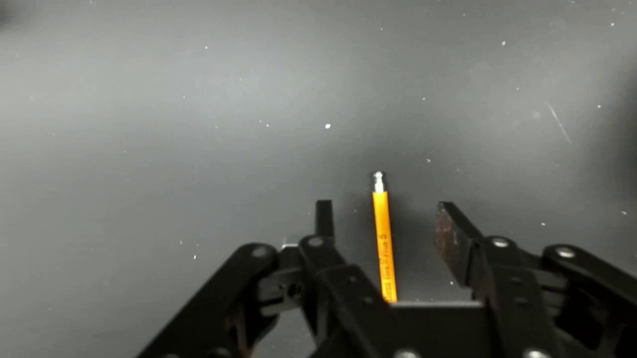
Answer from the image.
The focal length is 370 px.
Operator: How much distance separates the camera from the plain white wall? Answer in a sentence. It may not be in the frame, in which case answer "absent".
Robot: absent
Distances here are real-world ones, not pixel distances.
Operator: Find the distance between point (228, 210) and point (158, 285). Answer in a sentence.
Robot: It comes to 7.4 centimetres.
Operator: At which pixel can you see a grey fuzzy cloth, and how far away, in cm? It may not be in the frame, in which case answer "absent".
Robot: absent
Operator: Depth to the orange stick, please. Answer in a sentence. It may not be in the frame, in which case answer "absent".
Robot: That's 21.0 centimetres.
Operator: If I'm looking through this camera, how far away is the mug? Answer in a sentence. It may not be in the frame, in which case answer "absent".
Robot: absent
